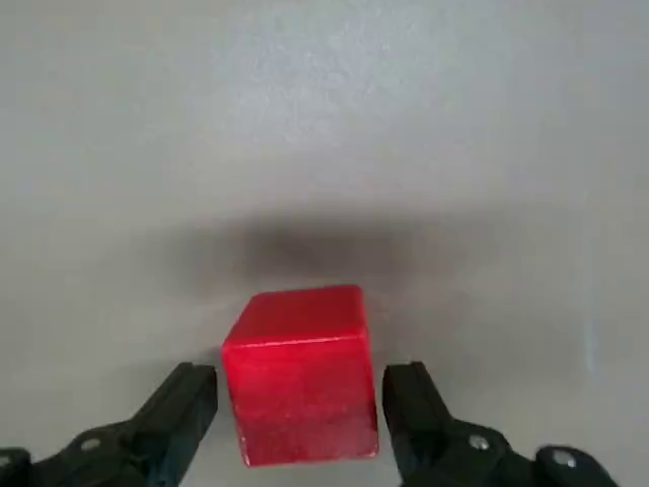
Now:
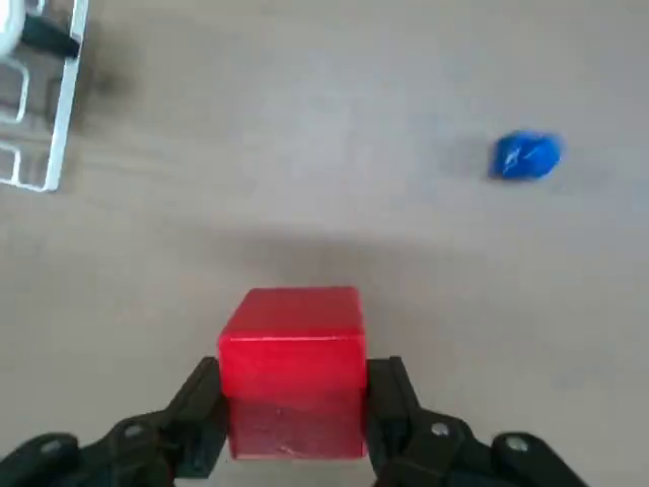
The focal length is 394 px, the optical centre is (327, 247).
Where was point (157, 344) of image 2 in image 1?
[225, 210]
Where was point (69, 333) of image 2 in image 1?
[48, 245]
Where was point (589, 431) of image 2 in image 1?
out of view
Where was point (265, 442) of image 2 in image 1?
moved
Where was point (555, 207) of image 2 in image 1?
out of view
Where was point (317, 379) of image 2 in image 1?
moved
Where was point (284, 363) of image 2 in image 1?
moved
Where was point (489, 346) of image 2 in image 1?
out of view
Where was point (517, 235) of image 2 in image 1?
out of view
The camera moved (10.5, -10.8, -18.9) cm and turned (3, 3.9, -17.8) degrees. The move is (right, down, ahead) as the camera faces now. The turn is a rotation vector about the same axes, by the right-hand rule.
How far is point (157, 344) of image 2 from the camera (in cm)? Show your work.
Match in image 1: (225, 210)
Lens distortion: small
With the camera's turn undone = (225, 210) rotated by (-3, -3.9, 17.8) degrees = (210, 196)
Disparity in y = 196 − 344 = -148 px
Pixels from centre = 196 − 247 = -51 px
Depth = (focal length × move down − pixels from centre × move ahead) / disparity = (394 × (-10.8) − (-51) × (-18.9)) / (-148) = (-4255.2 − 963.9) / (-148) = -5219.1 / (-148) = 35.3 cm
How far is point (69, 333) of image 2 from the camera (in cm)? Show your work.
Match in image 1: (48, 245)
Lens distortion: small
With the camera's turn undone = (48, 245) rotated by (-3, -3.9, 17.8) degrees = (19, 172)
Disparity in y = 172 − 333 = -161 px
Pixels from centre = 172 − 247 = -75 px
Depth = (focal length × move down − pixels from centre × move ahead) / disparity = (394 × (-10.8) − (-75) × (-18.9)) / (-161) = (-4255.2 − 1417.5) / (-161) = -5672.7 / (-161) = 35.2 cm
